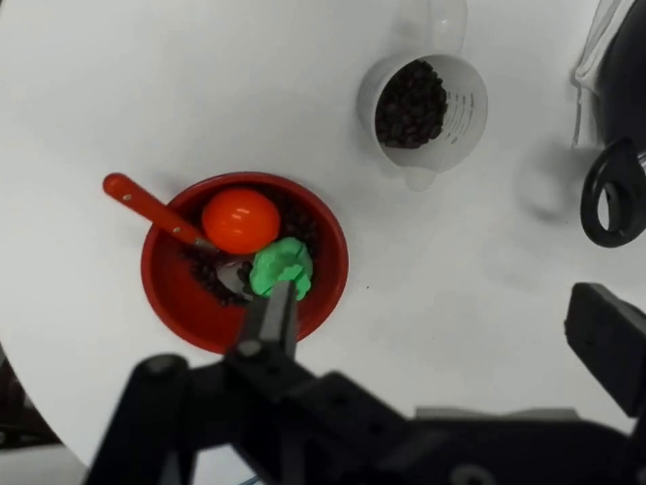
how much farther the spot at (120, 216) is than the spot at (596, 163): 71 mm
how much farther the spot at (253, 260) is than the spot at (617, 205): 73 mm
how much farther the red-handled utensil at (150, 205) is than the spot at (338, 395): 253 mm
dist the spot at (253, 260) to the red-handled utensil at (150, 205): 125 mm
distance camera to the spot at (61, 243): 433 mm
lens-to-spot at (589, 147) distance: 456 mm
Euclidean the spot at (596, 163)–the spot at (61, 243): 433 mm
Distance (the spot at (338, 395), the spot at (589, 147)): 455 mm
